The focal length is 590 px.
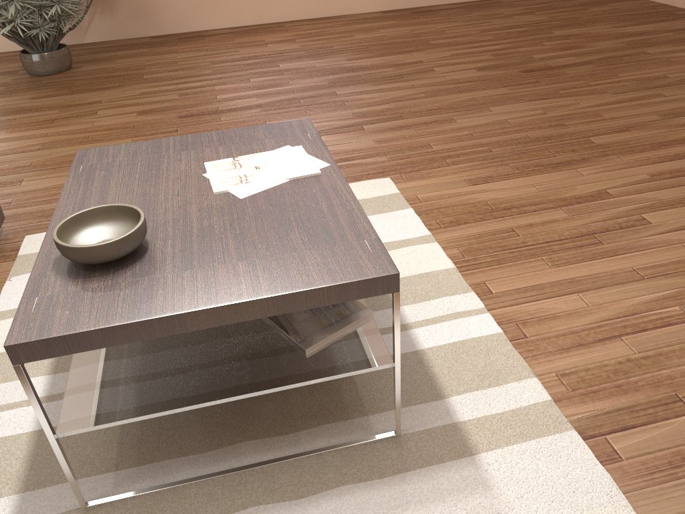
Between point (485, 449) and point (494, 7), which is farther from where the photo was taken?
point (494, 7)

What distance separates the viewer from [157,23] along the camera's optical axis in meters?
6.38

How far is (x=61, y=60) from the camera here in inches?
207

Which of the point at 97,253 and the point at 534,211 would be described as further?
the point at 534,211

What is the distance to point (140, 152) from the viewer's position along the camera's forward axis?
208 cm

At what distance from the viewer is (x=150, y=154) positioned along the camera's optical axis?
2055 millimetres

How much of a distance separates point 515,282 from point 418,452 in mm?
896

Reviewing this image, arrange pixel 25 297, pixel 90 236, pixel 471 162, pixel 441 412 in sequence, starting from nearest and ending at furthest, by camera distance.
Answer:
pixel 25 297 < pixel 90 236 < pixel 441 412 < pixel 471 162

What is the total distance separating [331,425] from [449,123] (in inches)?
98.0

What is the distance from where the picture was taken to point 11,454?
1.69 m

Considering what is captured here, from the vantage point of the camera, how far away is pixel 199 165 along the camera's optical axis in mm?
1951

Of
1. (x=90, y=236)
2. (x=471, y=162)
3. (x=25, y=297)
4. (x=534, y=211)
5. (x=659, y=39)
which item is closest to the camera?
(x=25, y=297)

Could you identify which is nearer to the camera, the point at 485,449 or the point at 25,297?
the point at 25,297

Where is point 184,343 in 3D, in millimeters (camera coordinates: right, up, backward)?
(-436, -240, -1642)

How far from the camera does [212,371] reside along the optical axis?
1.54 meters

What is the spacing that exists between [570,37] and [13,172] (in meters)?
4.63

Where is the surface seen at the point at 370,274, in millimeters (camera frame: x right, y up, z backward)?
(64, -41, -1361)

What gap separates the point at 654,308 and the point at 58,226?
1.91 metres

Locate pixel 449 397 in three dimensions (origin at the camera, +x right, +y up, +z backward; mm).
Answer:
(318, -419, -1766)

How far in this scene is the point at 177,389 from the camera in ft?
4.90

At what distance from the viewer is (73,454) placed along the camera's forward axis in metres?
1.68

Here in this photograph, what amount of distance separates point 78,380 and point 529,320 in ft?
4.70

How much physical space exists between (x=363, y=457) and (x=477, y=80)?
11.4ft
